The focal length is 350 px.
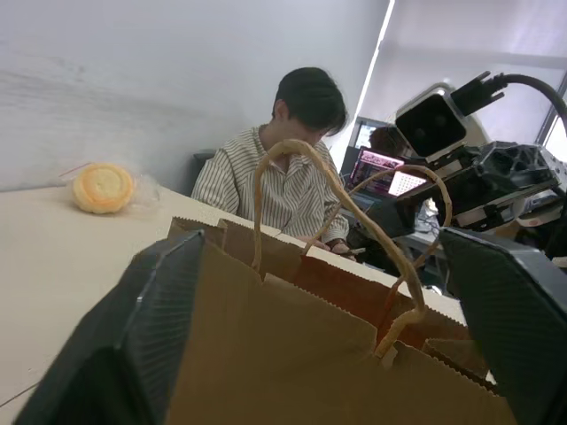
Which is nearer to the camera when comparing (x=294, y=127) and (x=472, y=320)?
(x=472, y=320)

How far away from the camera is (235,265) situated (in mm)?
199

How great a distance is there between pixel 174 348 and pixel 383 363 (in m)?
0.12

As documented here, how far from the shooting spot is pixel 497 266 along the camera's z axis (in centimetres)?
7.6

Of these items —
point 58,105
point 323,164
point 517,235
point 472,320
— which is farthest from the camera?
point 58,105

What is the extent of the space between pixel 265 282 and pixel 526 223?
8.98 inches

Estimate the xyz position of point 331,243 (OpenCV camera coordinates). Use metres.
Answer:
(0.160, 0.091, 1.106)

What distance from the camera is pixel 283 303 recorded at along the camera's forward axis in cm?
18.5

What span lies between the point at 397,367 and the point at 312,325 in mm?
44

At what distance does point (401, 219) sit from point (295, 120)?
29.46 inches

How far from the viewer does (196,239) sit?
0.314 feet

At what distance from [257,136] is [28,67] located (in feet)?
1.88

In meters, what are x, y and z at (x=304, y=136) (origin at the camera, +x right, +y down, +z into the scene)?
(0.065, -0.221, 0.984)

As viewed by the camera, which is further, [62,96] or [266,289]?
[62,96]

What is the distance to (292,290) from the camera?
18.2 cm

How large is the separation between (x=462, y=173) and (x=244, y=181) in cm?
82.5

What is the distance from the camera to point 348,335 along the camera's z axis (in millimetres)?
171

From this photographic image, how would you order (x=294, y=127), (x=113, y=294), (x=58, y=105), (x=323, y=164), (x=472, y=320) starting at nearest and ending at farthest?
1. (x=113, y=294)
2. (x=472, y=320)
3. (x=323, y=164)
4. (x=58, y=105)
5. (x=294, y=127)

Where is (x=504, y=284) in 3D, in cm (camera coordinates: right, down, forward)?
(4.7, 1.5, 7.3)

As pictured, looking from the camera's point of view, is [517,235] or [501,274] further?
[517,235]

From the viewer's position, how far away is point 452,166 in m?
0.25

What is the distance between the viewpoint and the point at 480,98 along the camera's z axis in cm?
24.7

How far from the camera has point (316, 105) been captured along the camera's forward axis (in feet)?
3.05
